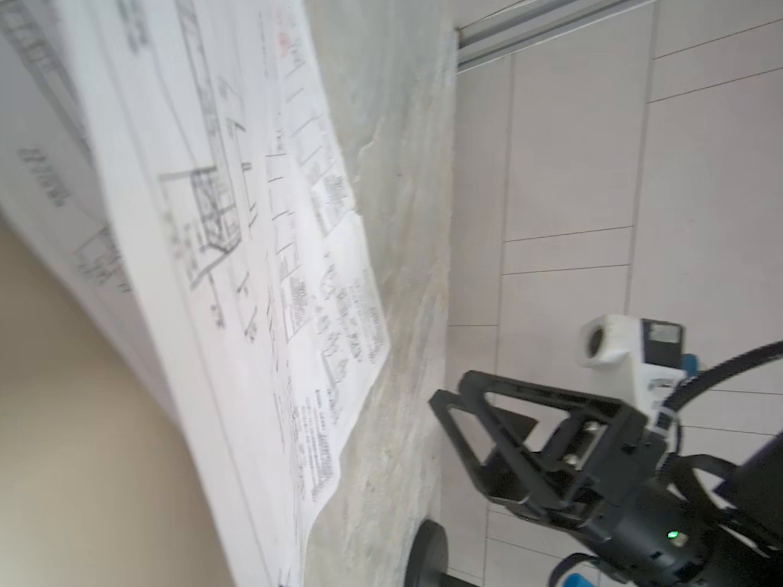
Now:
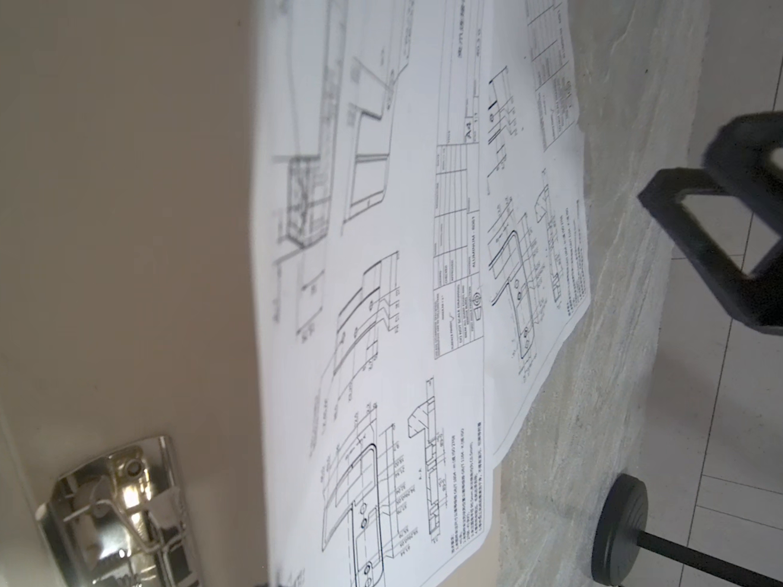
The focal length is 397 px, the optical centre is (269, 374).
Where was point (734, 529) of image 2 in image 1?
[513, 555]
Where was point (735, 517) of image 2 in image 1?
[512, 544]
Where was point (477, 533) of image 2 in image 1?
out of view
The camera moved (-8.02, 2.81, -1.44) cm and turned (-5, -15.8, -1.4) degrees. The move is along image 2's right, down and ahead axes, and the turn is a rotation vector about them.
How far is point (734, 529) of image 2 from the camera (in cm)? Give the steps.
Match in image 1: (513, 555)
Lens distortion: small, but non-square pixels can throw off triangulation
Estimated depth ≈ 46.4 cm
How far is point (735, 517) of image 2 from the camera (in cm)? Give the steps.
Match in image 1: (512, 544)
Lens distortion: small, but non-square pixels can throw off triangulation
Estimated depth ≈ 46.3 cm
